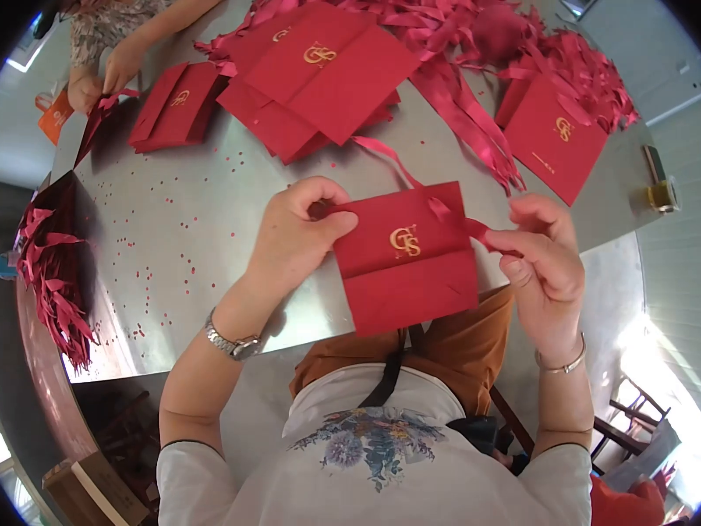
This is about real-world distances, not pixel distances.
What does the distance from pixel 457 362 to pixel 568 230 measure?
35.9cm

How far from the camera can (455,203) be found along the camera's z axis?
0.256 m

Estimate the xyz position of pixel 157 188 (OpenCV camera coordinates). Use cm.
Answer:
(-28.1, -11.3, 30.6)

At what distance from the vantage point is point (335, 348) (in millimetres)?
432

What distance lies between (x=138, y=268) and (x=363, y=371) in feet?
1.235

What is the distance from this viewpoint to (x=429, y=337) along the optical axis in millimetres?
541

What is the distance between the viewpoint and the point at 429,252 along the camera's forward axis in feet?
0.876

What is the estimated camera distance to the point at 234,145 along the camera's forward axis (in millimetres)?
302

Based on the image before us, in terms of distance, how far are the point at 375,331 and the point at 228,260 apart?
188 mm

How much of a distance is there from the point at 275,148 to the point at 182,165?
0.162 meters

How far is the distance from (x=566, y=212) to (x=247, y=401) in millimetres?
1228

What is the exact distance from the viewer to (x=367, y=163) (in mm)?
308

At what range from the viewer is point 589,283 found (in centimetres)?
100.0

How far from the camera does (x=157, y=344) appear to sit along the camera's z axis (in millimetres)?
295

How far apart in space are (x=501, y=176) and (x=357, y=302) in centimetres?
22.7

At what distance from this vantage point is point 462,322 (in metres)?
0.485

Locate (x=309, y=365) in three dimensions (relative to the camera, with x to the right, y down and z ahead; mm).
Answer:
(-71, 176, 434)

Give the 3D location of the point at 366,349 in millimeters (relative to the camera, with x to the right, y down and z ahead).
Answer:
(26, 142, 424)
